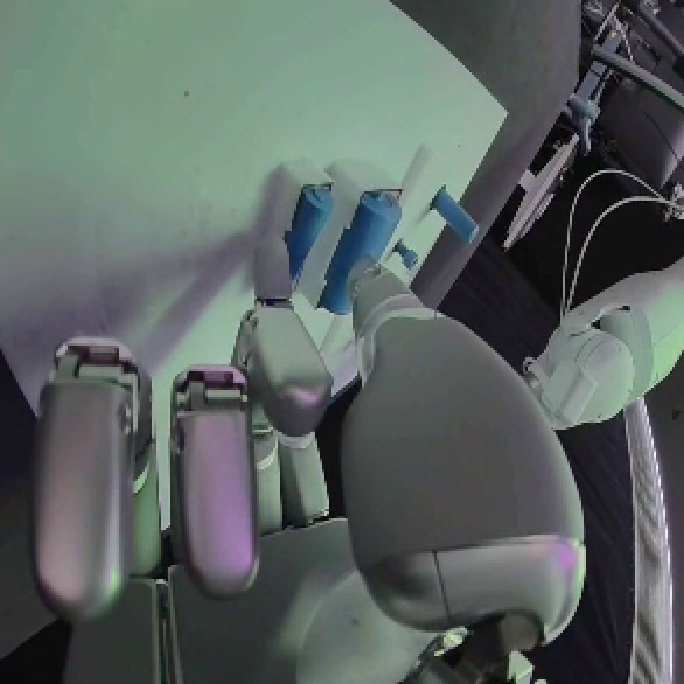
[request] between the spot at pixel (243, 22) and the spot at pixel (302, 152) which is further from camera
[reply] The spot at pixel (302, 152), it's more distant.
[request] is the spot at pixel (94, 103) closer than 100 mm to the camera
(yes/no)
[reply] Yes
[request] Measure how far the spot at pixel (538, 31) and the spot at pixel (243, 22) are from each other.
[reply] Roughly 289 mm.
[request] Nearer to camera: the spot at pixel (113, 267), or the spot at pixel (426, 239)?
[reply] The nearer one is the spot at pixel (113, 267).
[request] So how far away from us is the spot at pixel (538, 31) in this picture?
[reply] Close to 200 mm.
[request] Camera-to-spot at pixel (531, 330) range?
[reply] It's 2007 mm away.
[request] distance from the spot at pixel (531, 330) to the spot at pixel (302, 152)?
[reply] approx 2326 mm
